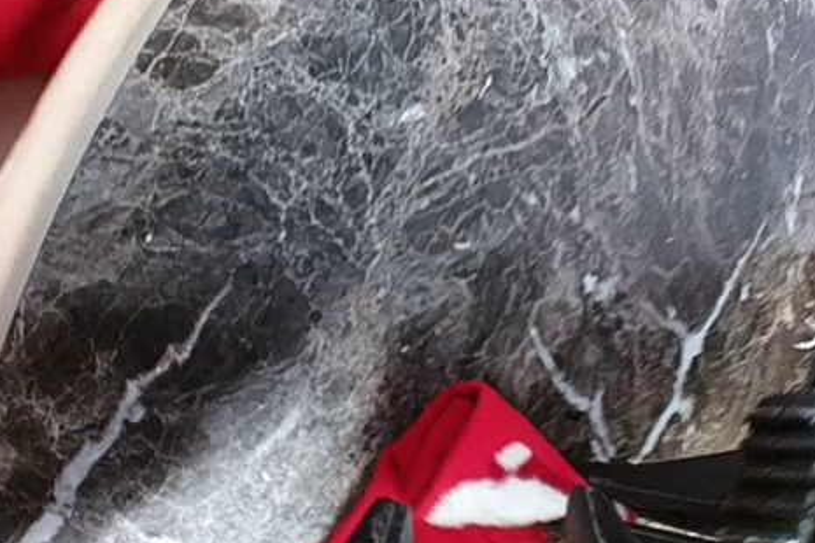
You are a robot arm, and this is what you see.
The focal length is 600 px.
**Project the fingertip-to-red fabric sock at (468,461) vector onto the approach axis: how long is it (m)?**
0.041 m

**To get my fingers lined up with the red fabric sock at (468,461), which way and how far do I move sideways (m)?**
left: 0.004 m

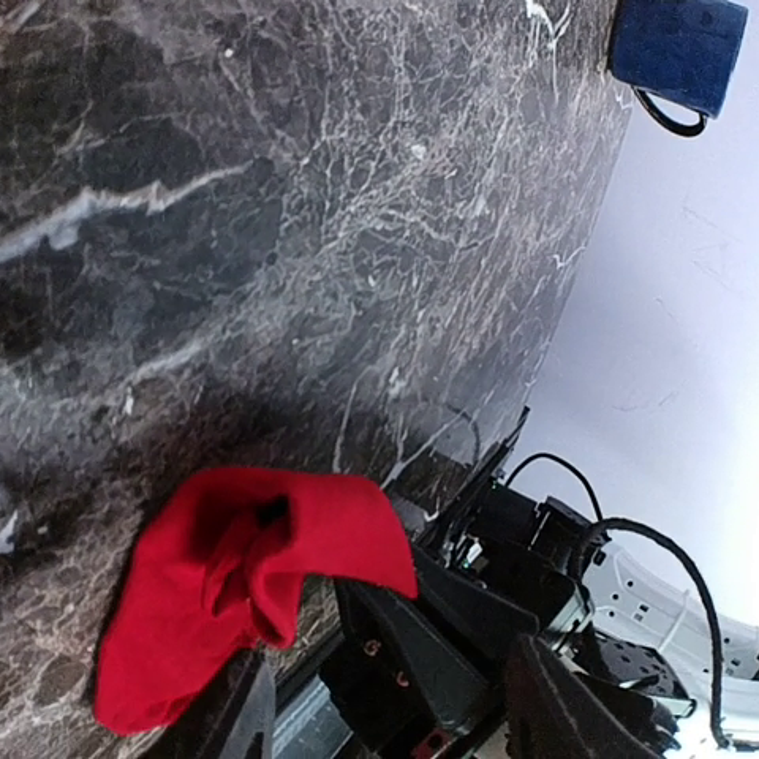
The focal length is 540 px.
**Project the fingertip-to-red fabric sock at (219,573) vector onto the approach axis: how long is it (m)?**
0.024 m

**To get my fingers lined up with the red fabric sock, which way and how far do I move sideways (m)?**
left: 0.038 m

